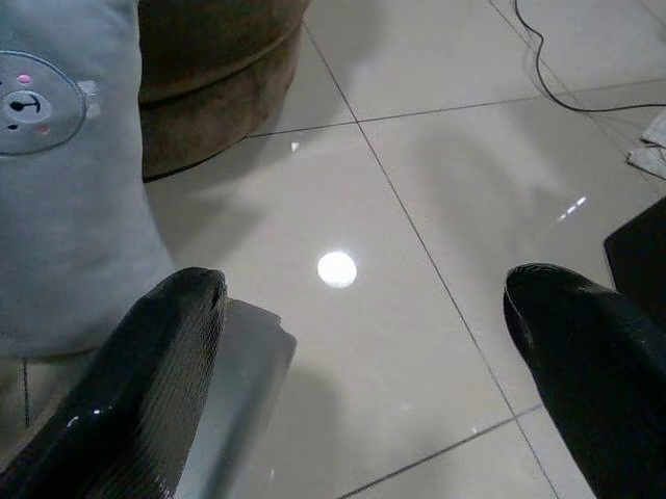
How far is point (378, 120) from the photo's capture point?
878 millimetres

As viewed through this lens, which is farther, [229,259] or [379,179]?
[379,179]

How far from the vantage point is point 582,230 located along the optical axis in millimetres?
833

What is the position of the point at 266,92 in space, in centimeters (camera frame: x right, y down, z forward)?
(-10.0, -24.7, 68.5)

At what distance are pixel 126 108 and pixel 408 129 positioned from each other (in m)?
0.622

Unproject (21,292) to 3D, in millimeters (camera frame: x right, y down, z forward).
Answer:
(-299, 47, 414)

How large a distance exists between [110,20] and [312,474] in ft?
1.712

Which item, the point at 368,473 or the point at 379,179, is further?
the point at 379,179

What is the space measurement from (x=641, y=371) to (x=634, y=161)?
111.0cm

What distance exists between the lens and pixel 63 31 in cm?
30.2

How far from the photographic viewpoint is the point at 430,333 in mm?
655

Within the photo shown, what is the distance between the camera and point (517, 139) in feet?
3.020

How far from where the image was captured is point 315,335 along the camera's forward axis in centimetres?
61.7

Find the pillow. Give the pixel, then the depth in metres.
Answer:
[62, 187], 0.372 metres

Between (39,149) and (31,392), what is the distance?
1.105ft

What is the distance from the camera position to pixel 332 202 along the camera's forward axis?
0.749m

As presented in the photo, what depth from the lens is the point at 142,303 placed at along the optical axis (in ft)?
0.246
